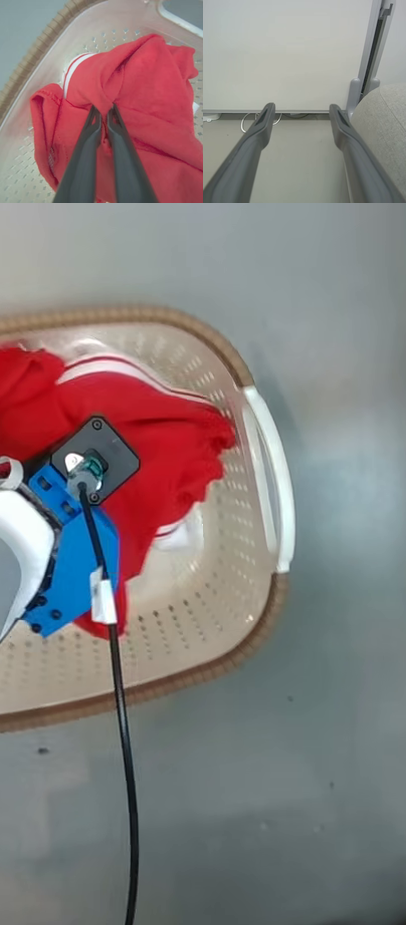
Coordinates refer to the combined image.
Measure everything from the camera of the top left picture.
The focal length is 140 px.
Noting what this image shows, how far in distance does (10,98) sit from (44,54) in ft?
0.168

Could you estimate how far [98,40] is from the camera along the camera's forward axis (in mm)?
162

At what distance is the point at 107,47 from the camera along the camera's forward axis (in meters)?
0.175

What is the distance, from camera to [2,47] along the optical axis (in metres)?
0.194

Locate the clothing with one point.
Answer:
(153, 93)

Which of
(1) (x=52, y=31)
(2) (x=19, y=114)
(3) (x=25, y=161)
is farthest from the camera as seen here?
(3) (x=25, y=161)

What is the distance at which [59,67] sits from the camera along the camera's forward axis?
0.513 ft

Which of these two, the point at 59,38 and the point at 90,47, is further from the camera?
the point at 90,47

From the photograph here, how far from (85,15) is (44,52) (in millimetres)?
52

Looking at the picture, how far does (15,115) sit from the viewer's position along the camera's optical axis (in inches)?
5.73

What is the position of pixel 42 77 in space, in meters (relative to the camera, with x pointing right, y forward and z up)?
(-0.061, 0.146, 0.025)

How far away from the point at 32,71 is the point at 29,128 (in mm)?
84

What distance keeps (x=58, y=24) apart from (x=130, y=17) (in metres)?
0.071

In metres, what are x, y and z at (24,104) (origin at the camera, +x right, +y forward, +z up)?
(-0.081, 0.148, -0.003)

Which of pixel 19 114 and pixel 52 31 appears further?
pixel 19 114

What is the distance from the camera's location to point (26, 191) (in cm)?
19.3

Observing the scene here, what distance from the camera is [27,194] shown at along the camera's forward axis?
192 millimetres

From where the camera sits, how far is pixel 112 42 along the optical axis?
17.0 centimetres
